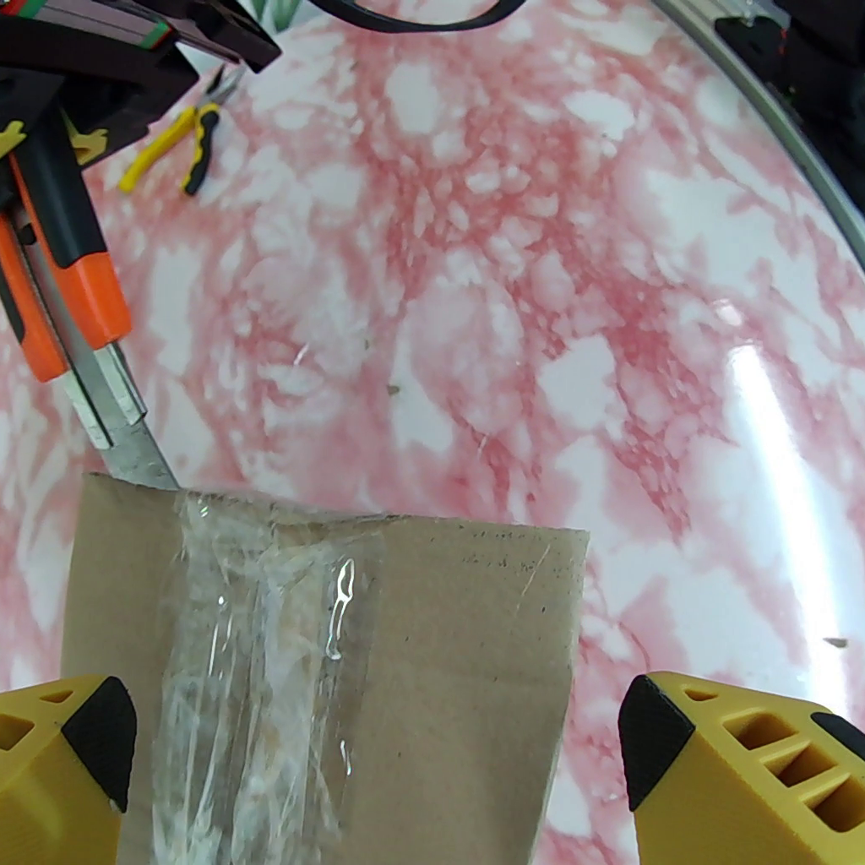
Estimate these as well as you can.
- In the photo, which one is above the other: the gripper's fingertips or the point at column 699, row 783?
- The gripper's fingertips.
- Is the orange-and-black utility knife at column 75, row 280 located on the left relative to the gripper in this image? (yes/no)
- Yes.
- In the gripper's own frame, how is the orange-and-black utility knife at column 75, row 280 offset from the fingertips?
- Left: 5.5 cm, up: 6.4 cm and forward: 4.8 cm.
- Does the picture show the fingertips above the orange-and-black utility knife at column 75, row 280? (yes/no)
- No.
